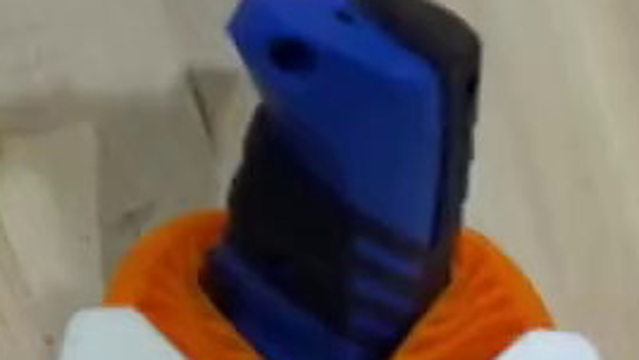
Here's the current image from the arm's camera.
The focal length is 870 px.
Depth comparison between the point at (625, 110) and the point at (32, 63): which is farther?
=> The point at (625, 110)
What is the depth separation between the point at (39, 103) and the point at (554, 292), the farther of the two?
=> 4.4 inches
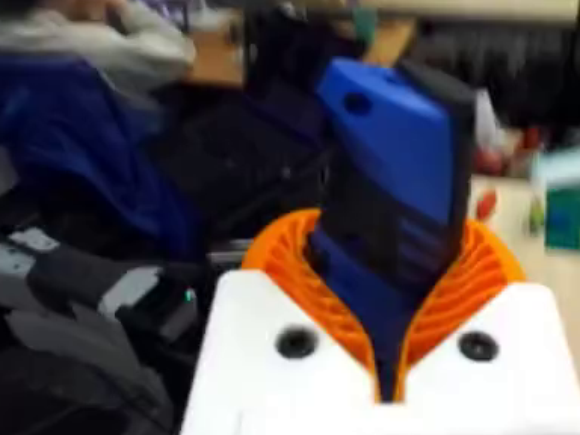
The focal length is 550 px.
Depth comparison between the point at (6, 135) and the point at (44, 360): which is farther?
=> The point at (44, 360)
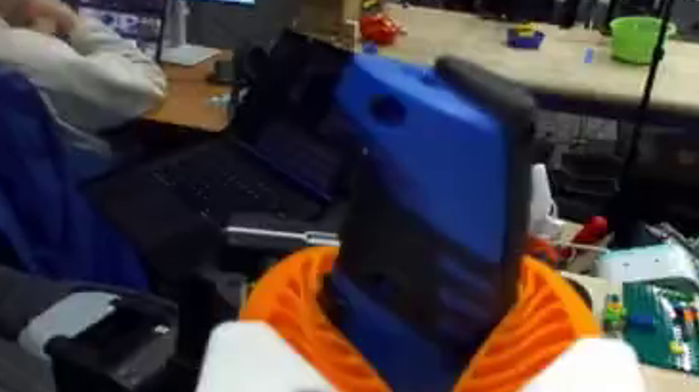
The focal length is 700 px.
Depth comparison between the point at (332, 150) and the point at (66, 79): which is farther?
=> The point at (66, 79)
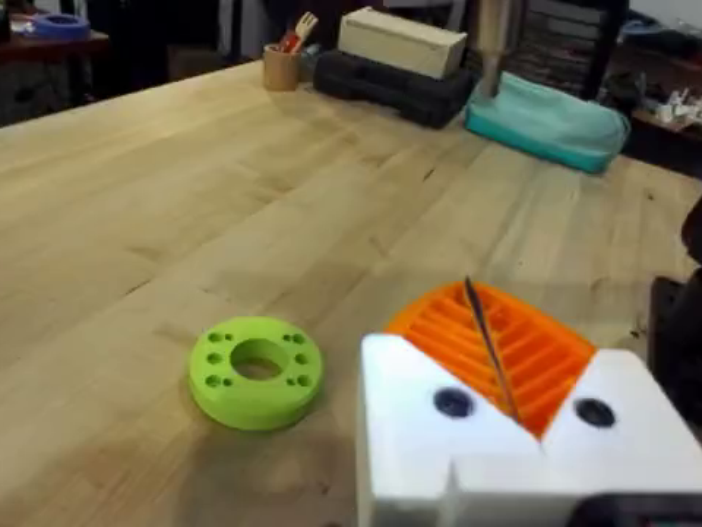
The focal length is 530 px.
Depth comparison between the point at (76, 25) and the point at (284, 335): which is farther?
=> The point at (76, 25)
